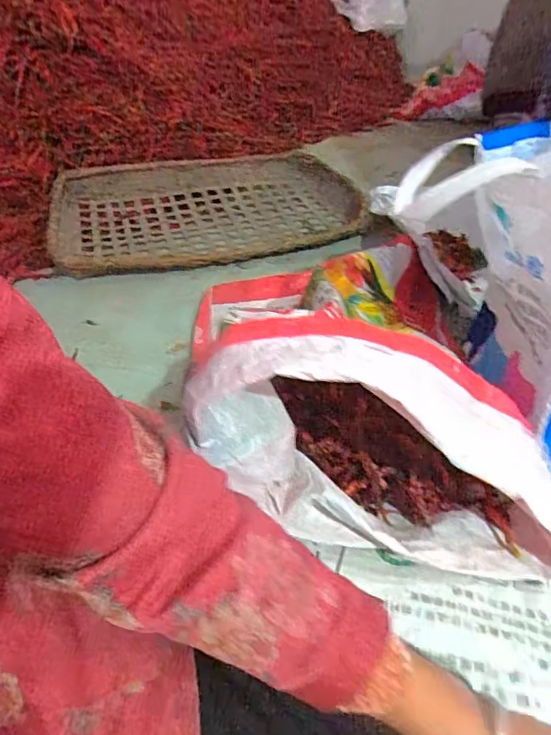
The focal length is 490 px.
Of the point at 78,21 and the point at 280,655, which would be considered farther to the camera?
the point at 78,21

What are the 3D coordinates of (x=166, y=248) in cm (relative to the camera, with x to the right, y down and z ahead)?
(-27.8, -30.3, 125.5)

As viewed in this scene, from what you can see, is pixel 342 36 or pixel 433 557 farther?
pixel 342 36

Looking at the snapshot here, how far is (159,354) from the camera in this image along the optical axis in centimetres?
92.4

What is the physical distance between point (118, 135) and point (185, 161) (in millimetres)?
202

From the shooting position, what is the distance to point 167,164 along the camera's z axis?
4.734ft

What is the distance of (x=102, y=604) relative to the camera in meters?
0.295

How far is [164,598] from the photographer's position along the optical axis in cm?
27.9

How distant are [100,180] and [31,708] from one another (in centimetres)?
138.7

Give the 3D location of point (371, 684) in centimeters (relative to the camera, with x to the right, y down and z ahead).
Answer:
(5.4, 17.8, 27.1)

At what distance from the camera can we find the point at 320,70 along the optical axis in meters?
2.267

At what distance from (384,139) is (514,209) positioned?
1.711 meters

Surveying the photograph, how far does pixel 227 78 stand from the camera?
172.6 centimetres

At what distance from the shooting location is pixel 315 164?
1.384 m

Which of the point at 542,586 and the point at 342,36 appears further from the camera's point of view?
the point at 342,36

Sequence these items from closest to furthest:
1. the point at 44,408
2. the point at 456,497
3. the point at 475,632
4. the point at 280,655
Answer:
the point at 44,408 → the point at 280,655 → the point at 475,632 → the point at 456,497

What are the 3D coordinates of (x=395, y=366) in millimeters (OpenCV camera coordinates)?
(95, -1, 386)

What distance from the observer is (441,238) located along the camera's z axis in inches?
42.83

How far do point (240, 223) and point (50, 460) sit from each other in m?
1.182

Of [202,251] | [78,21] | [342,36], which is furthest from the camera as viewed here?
[342,36]

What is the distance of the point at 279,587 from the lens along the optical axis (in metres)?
0.286

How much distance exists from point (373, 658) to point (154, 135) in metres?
1.508

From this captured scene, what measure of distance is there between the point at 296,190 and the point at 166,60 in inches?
25.78
